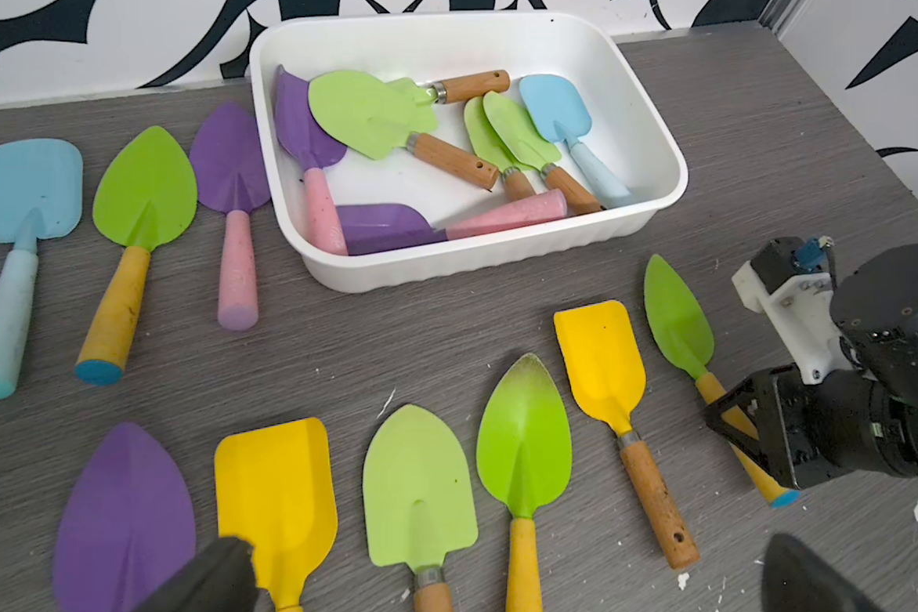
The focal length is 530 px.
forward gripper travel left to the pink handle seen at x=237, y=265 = 29 centimeters
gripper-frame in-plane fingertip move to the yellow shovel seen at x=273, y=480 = 14 centimeters to the left, 17 centimeters down
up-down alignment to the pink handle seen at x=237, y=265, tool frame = 8 centimeters down
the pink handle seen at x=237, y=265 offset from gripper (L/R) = 19 centimeters to the left
